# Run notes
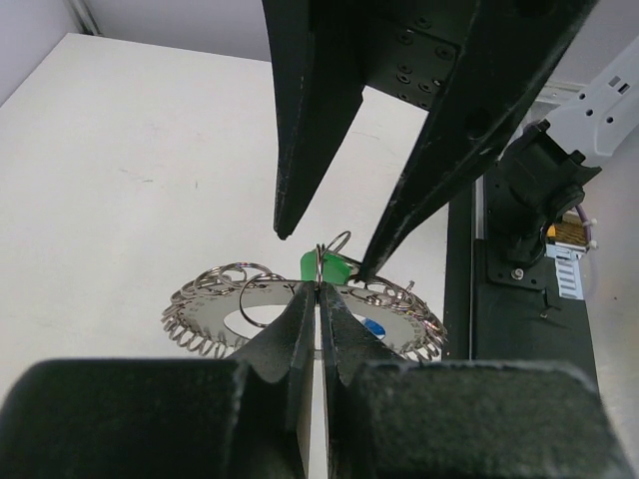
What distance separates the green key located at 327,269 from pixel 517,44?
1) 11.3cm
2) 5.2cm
1
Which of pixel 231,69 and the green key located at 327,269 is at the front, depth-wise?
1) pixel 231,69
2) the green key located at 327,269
2
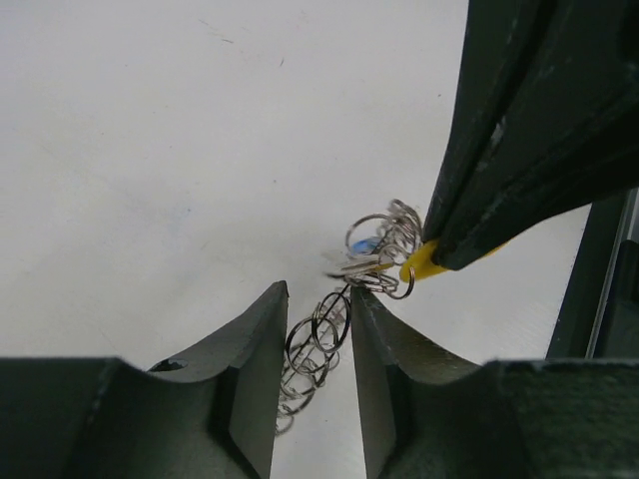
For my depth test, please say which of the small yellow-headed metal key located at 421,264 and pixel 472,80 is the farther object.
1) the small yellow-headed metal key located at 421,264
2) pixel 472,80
1
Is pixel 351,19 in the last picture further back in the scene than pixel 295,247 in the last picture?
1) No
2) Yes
2
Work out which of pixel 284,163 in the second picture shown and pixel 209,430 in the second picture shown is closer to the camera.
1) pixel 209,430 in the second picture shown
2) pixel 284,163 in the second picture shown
1
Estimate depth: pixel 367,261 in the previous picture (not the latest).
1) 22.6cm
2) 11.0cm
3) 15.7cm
3
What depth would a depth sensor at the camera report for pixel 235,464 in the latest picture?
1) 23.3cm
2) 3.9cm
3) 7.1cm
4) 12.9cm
3
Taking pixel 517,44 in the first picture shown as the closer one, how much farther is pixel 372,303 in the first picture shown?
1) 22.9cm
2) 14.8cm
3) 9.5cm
3
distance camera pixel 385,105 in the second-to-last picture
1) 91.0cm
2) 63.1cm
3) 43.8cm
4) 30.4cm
2
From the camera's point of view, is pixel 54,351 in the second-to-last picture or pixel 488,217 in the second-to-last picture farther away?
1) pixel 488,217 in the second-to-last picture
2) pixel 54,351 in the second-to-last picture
1
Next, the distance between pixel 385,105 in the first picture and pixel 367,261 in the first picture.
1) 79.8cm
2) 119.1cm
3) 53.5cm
3
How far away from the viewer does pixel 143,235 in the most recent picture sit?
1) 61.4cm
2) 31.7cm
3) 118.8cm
2
